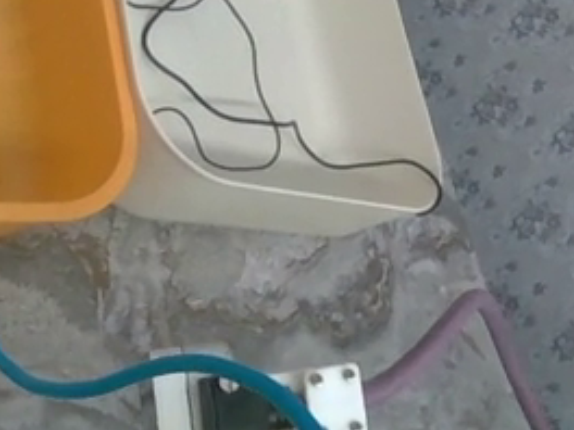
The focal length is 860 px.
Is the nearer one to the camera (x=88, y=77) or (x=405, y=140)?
(x=88, y=77)

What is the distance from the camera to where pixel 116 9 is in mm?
408

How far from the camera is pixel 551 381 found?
760mm

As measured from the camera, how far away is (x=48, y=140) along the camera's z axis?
1.358ft

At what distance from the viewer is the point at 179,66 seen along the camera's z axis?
534 millimetres

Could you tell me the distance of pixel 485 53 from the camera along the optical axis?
0.800 metres

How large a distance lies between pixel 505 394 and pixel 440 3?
38.4cm

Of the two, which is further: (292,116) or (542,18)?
(542,18)

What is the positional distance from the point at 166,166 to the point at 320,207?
0.112 meters

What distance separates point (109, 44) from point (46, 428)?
177 millimetres

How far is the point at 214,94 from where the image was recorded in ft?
1.800

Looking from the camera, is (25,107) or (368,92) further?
(368,92)

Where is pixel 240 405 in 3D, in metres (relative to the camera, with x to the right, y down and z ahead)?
(-0.012, 0.049, 0.221)

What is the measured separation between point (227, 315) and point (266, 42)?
216 mm

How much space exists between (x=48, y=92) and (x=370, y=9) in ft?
0.934

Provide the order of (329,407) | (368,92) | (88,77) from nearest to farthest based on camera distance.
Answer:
1. (329,407)
2. (88,77)
3. (368,92)

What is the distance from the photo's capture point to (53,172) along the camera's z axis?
1.333 feet

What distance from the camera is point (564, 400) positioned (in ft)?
2.468

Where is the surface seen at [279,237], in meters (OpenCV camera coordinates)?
(-0.004, 0.015, 0.552)

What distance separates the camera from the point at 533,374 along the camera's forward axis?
76.9 centimetres

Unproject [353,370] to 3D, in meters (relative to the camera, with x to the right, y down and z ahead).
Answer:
(0.018, 0.041, 0.226)

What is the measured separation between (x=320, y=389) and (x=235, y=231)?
311 millimetres

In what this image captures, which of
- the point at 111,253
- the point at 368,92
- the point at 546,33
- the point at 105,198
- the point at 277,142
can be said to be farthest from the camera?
the point at 546,33
